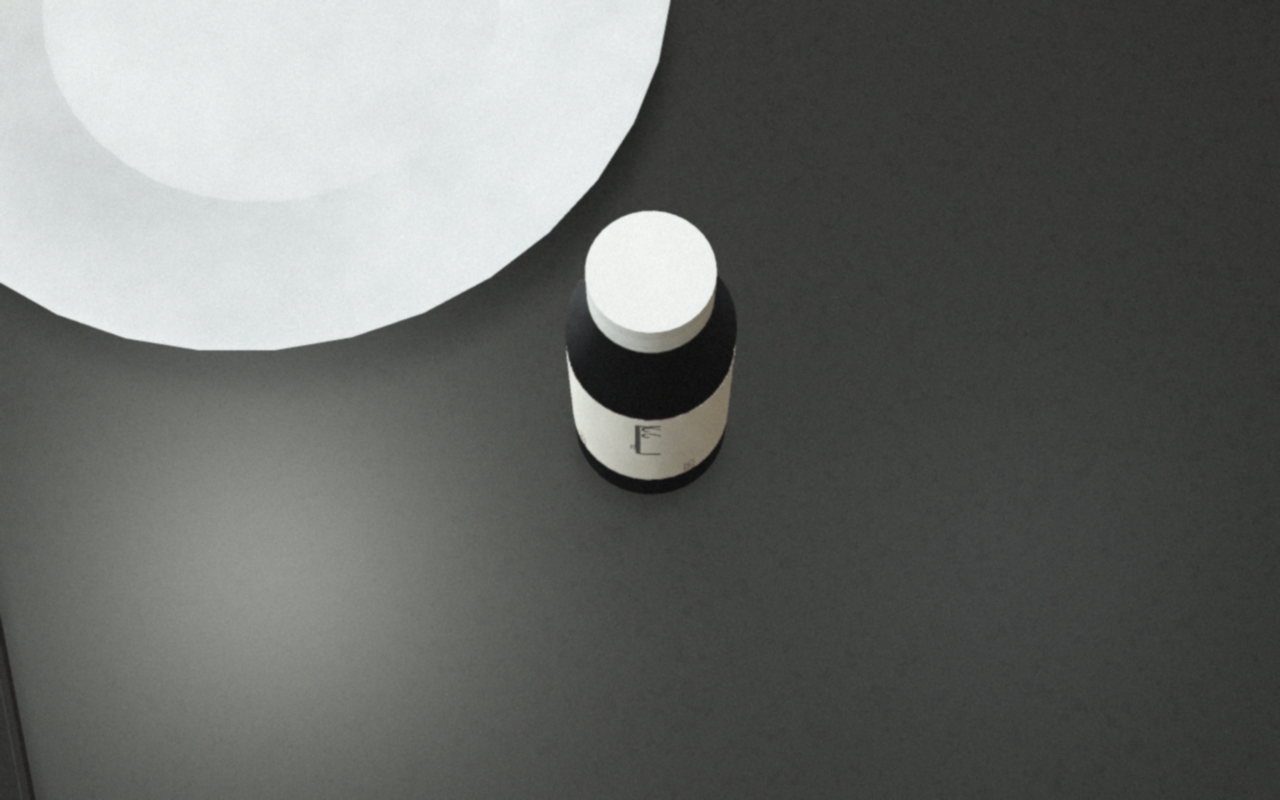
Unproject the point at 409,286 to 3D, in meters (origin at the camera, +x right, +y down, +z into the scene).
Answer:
(-0.065, -0.032, 0.540)

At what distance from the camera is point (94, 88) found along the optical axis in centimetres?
57.4

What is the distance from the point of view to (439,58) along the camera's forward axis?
0.577m

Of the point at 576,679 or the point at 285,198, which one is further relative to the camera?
the point at 285,198

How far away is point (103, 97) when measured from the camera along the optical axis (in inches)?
22.56

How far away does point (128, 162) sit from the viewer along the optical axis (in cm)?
56.6

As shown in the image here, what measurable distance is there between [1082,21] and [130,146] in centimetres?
28.8

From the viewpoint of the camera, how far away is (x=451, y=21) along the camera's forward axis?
581 millimetres

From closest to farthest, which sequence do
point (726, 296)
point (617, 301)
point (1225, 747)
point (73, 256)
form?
point (617, 301) < point (726, 296) < point (1225, 747) < point (73, 256)

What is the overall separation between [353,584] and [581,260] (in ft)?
0.375

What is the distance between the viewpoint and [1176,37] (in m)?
0.583

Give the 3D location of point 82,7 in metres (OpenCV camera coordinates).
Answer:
(-0.169, -0.119, 0.583)

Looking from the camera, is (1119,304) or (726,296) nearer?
(726,296)

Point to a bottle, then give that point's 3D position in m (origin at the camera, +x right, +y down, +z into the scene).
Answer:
(650, 354), at (0.002, -0.011, 0.450)

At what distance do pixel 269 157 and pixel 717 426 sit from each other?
162 mm

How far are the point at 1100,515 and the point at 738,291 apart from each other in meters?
0.120

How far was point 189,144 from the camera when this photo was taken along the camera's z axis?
1.863 ft

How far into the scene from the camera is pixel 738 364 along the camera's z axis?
549mm
